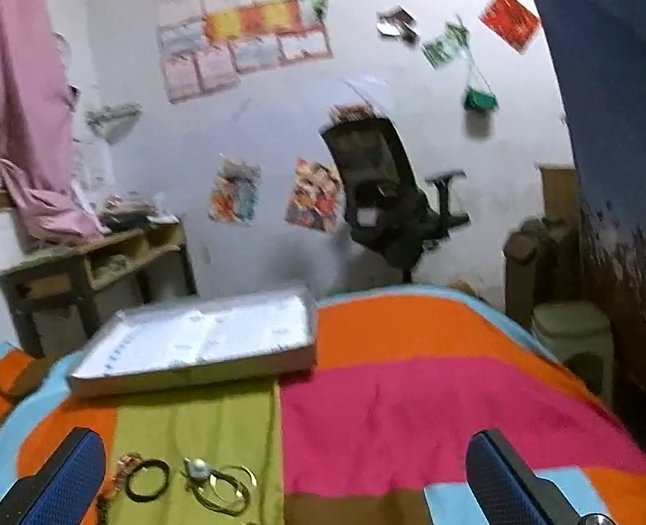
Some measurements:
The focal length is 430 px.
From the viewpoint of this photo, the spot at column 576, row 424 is 16.0 inches away.
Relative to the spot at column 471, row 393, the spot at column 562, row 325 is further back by 24.6 inches.
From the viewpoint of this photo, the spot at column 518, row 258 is 56.6 inches away.
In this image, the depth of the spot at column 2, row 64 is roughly 47.1 inches.
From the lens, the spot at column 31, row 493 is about 2.5 inches away.
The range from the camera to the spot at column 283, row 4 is 84.6 inches.
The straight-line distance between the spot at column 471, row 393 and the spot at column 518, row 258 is 44.5 inches.
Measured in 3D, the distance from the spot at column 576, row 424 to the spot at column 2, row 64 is 78.2 inches.
